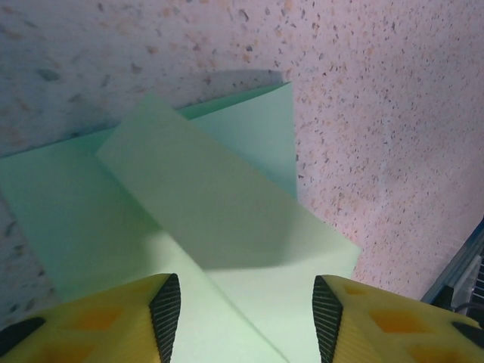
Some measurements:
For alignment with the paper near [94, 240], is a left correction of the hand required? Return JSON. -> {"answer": true}
